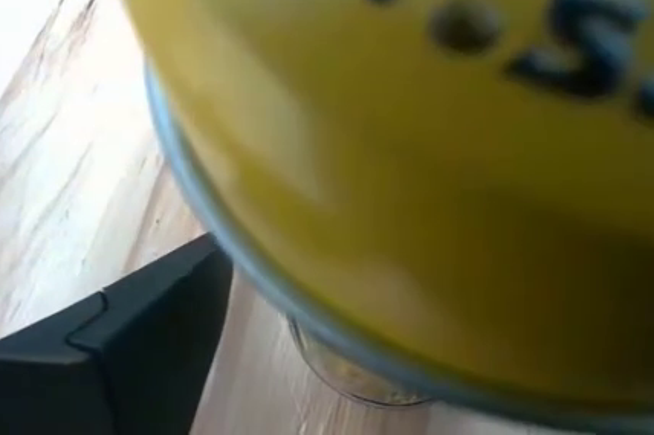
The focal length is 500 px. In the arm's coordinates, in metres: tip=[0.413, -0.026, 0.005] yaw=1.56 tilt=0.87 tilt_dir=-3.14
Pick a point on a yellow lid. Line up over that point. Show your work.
Yellow lid: at (511, 243)
Going straight down, the gripper lands at: (384, 271)
Offset right in the image ≈ 0.004 m
Offset up in the image ≈ -0.024 m (measured in the arm's xy plane; from this camera angle, the point appears above the landing spot)
Image right, in the arm's axes = (cos(yaw), sin(yaw)) = (cos(1.56), sin(1.56)) = (0.011, 1.000)
Image up, in the arm's axes = (-sin(yaw), cos(yaw)) = (-1.000, 0.011)
Move = offset right · image right + offset up · image up = 0.004 · (0.011, 1.000) + (-0.024) · (-1.000, 0.011) = (0.024, 0.004) m
Goal = tip + move = (0.413, -0.026) + (0.024, 0.004) = (0.437, -0.022) m
Length of the move = √(0.024² + 0.004²) = 0.024 m
Already lined up (within 0.02 m)? 0.024 ≥ 0.02, so no
